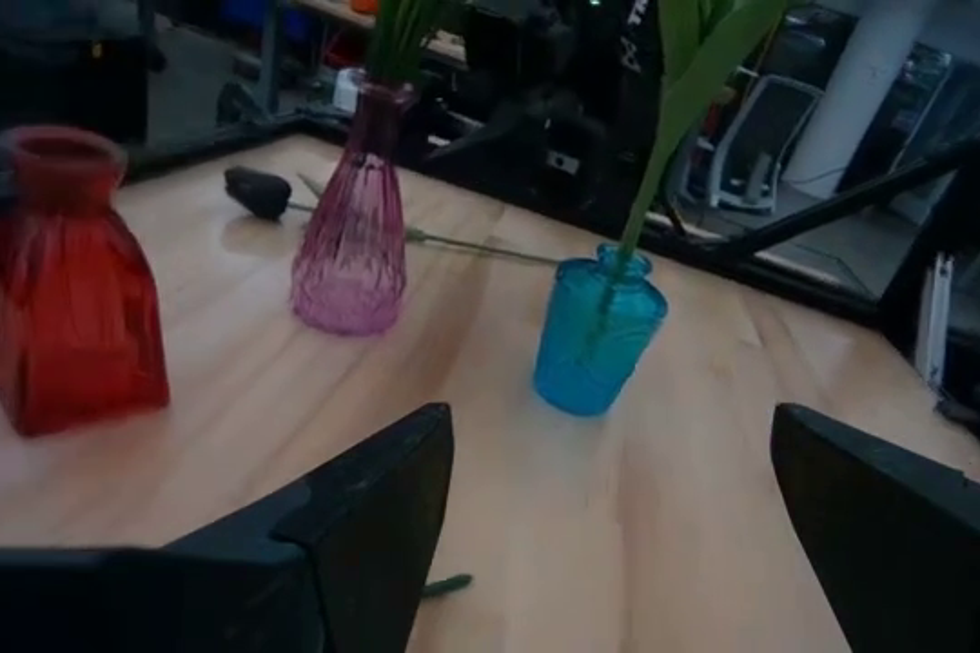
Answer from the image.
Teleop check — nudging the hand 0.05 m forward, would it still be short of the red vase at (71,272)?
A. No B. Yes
B.
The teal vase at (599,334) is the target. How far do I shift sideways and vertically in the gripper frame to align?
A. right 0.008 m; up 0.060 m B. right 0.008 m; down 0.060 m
B.
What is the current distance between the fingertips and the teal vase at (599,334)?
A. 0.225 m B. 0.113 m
A.
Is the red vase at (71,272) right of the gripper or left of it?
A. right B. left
B.
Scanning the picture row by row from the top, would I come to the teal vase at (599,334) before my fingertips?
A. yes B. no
A.
